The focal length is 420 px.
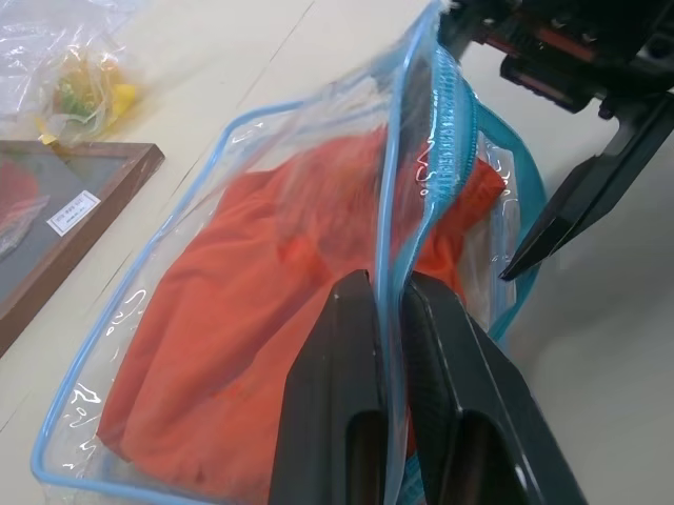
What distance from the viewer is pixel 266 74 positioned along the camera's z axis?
0.395m

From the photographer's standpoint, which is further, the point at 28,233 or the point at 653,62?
the point at 28,233

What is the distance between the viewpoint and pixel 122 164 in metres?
0.347

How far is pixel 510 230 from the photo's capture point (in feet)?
0.590

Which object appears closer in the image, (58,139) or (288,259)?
(288,259)

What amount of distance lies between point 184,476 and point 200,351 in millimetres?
48

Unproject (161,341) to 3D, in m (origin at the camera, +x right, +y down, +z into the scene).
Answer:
(-0.078, 0.039, 0.186)

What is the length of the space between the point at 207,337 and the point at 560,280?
0.524 ft

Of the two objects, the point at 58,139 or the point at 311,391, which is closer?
the point at 311,391

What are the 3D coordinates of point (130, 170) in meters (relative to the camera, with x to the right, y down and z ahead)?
(-0.168, -0.068, 0.336)

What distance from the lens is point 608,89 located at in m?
0.147

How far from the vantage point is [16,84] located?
0.383 meters

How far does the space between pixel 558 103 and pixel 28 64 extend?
0.449m

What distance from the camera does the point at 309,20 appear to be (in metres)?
0.443

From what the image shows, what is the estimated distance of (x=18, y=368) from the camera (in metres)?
0.264

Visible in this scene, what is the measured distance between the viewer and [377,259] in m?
0.091

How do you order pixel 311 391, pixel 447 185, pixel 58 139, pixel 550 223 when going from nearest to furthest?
pixel 311 391
pixel 447 185
pixel 550 223
pixel 58 139

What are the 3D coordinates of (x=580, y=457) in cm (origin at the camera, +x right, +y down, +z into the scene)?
(8.7, 7.3, 14.6)

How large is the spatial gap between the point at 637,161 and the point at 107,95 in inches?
16.82

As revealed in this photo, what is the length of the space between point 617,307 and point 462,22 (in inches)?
5.29

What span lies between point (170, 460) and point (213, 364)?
1.56 inches

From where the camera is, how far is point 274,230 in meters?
0.203

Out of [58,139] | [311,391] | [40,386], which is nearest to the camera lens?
[311,391]
